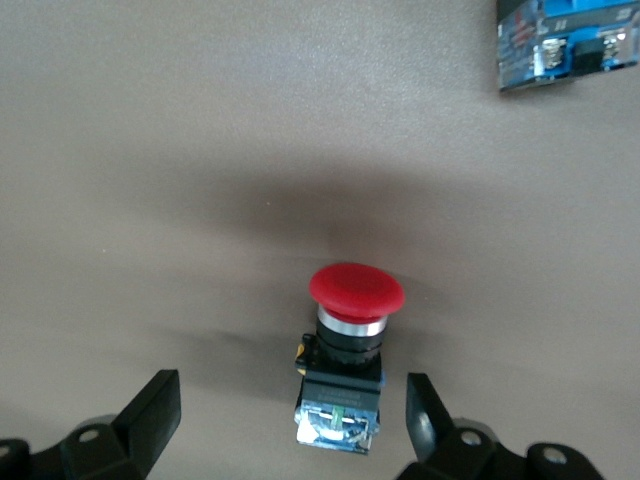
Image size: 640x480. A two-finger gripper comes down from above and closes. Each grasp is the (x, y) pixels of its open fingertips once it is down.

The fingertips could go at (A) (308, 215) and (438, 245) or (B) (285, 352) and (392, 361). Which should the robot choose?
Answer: B

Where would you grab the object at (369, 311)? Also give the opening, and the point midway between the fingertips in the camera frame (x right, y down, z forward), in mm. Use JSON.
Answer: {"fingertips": [[276, 337], [404, 358]], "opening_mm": 60, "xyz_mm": [8, 49, 178]}

